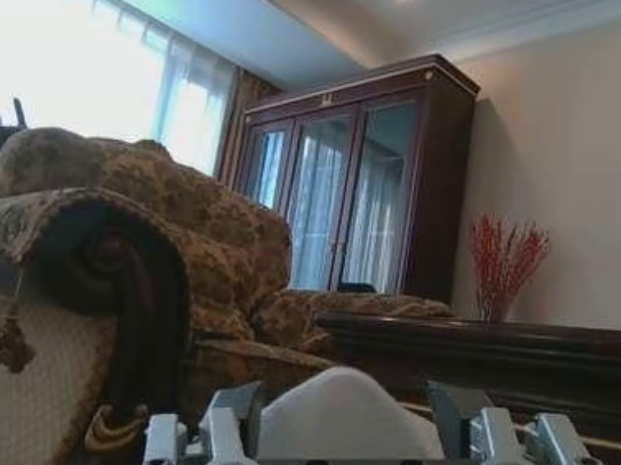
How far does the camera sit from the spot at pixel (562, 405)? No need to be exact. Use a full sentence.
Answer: From where the picture was taken, the spot at pixel (562, 405) is about 0.7 m away.
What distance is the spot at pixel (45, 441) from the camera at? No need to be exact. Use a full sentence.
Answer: From where the picture was taken, the spot at pixel (45, 441) is about 1.1 m away.
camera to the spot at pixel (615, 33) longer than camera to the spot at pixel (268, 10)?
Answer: No.
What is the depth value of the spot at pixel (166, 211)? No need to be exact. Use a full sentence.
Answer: The photo places the spot at pixel (166, 211) at a depth of 1.9 m.
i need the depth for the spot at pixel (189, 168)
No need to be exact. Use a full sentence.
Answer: The distance from the camera to the spot at pixel (189, 168) is 2.1 m.
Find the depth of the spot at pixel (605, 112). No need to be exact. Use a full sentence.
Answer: The depth of the spot at pixel (605, 112) is 3.1 m.
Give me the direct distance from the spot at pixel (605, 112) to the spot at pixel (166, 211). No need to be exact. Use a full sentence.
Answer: Measured in 3D, the distance from the spot at pixel (605, 112) to the spot at pixel (166, 211) is 2.2 m.
